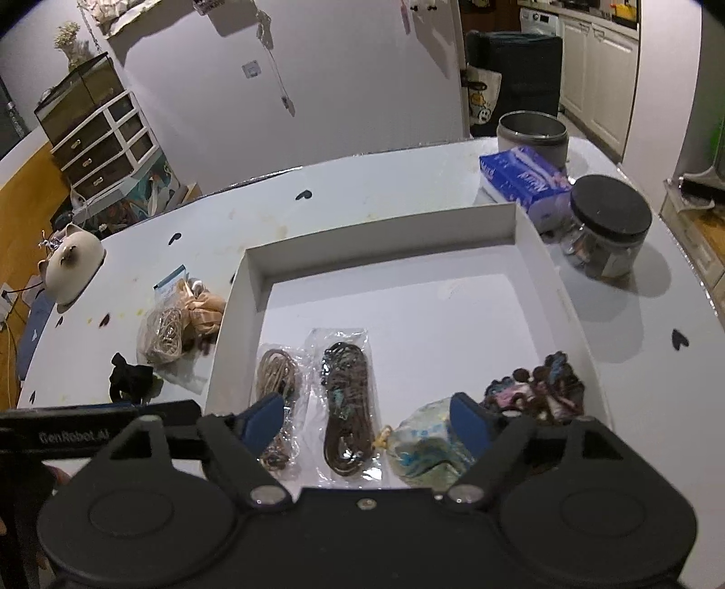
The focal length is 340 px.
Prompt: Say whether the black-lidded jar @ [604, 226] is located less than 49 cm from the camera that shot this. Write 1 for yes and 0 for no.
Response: 1

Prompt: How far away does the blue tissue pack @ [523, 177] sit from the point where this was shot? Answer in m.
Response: about 0.344 m

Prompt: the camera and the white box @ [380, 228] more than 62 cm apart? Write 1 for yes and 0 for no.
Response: 0

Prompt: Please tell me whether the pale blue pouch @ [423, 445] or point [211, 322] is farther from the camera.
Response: point [211, 322]

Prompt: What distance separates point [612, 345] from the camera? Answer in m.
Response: about 0.268 m

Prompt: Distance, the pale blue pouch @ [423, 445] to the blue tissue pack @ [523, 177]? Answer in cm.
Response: about 31.6 cm

